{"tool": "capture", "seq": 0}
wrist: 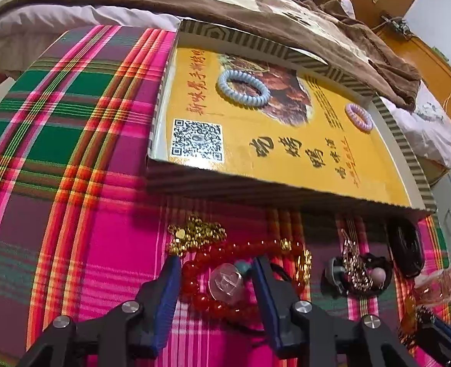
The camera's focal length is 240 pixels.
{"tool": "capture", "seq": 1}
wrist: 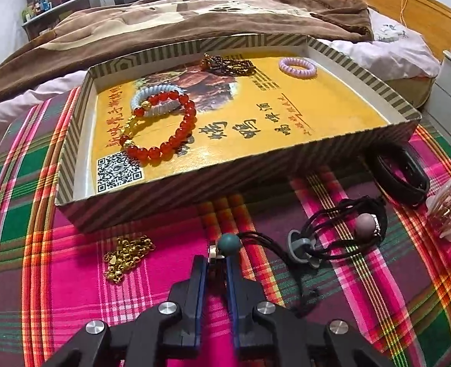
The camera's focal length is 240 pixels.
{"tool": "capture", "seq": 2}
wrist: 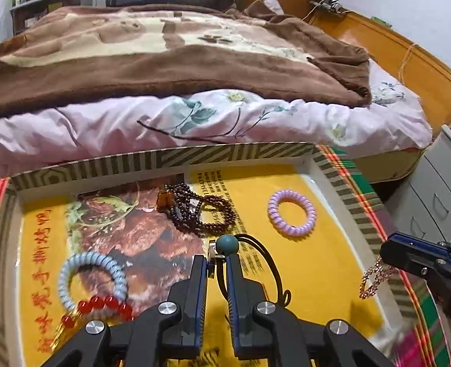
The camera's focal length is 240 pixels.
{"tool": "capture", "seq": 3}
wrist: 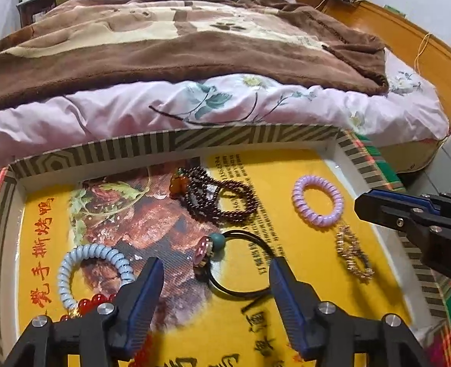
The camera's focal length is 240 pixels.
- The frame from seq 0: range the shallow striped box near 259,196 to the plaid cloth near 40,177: 14.7 centimetres
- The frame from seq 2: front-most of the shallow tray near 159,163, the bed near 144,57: the shallow tray
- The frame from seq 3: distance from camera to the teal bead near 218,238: 15.1 centimetres
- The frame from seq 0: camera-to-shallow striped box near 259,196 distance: 14.9 centimetres
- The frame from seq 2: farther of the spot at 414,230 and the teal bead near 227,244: the spot at 414,230
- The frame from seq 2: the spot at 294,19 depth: 128.0 centimetres
